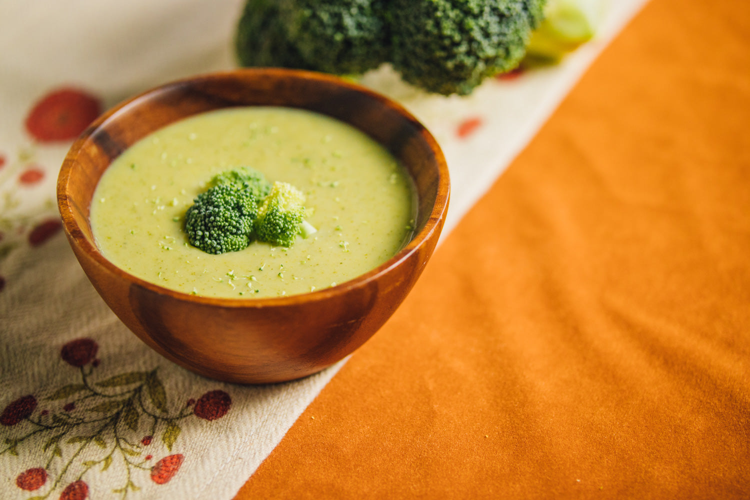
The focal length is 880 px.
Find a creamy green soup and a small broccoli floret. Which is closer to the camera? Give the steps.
Creamy green soup: at (277, 152), depth ≈ 39.0 cm
Small broccoli floret: at (222, 219), depth ≈ 33.2 cm
Compare the depths: 33.2 < 39.0
Closer: small broccoli floret
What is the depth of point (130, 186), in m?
0.36
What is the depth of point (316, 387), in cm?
35.3
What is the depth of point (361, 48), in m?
0.45
